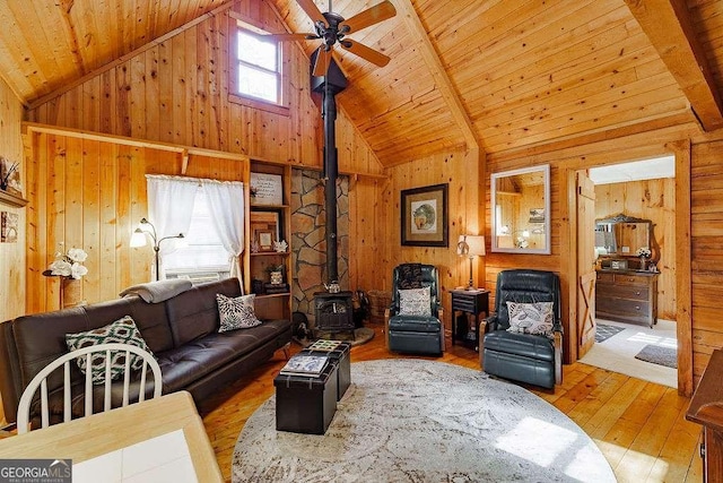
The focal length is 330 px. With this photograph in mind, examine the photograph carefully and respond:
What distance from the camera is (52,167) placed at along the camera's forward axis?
10.9 ft

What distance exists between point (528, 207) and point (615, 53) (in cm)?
301

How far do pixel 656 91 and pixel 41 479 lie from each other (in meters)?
4.64

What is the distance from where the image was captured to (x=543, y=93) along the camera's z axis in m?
3.55

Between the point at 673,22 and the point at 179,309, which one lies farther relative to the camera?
the point at 179,309

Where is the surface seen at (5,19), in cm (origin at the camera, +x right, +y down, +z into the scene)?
(-225, -140, 208)

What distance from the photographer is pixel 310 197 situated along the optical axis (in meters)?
5.11

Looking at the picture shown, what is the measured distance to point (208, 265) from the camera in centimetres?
426

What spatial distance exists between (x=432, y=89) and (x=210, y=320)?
3.87 meters

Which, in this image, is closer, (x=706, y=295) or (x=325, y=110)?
(x=706, y=295)

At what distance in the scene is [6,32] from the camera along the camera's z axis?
218 centimetres

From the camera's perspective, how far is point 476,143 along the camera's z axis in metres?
4.43

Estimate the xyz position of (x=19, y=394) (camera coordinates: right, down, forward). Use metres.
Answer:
(-2.16, 0.96, 2.08)

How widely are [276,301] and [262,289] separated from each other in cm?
39

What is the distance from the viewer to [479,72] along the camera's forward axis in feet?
12.4

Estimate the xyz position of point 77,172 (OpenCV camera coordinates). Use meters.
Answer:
(-2.96, -0.72, 3.44)

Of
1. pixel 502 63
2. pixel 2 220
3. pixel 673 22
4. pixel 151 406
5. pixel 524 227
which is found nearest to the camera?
pixel 151 406

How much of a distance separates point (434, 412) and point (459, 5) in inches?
152

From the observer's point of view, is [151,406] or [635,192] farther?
[635,192]

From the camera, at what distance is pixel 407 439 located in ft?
7.71

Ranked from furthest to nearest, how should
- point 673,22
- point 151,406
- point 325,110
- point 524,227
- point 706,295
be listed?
point 524,227 → point 325,110 → point 706,295 → point 673,22 → point 151,406

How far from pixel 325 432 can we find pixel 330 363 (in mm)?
475

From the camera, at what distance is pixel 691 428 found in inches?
97.6
